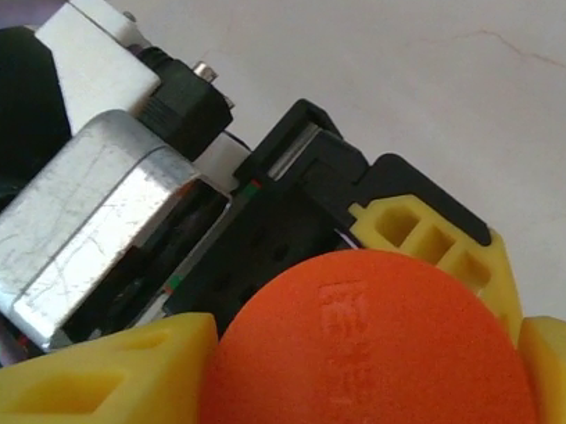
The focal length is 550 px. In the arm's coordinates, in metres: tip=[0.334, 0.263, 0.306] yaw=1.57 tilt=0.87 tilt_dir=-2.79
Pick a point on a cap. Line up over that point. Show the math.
Cap: pixel (362, 381)
Going straight down, the gripper lands at: (367, 340)
Gap right in the picture ~ 0.005 m
Gap up in the picture ~ -0.005 m
Picture right, in the arm's axes = (cos(yaw), sin(yaw)) = (cos(1.57), sin(1.57)) = (0.001, 1.000)
Picture up, in the arm's axes = (-sin(yaw), cos(yaw)) = (-1.000, 0.001)
Move = gap right * picture right + gap up * picture up = 0.005 * (0.001, 1.000) + (-0.005) * (-1.000, 0.001) = (0.005, 0.005) m
New position = tip + move = (0.334, 0.263) + (0.005, 0.005) = (0.339, 0.268) m
Distance to move = sqrt(0.005**2 + 0.005**2) = 0.007 m
Lined up before moving (within 0.02 m)? 0.007 < 0.02, so yes
